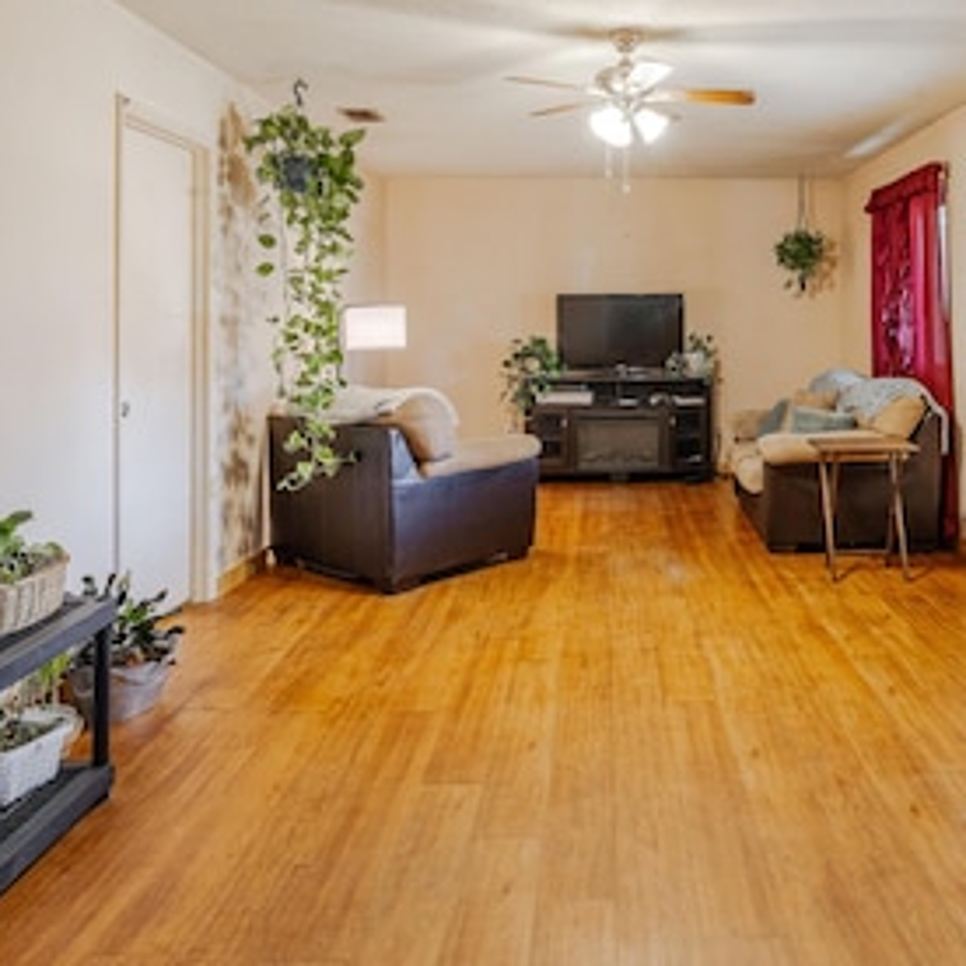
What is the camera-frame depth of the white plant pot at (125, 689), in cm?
298.2
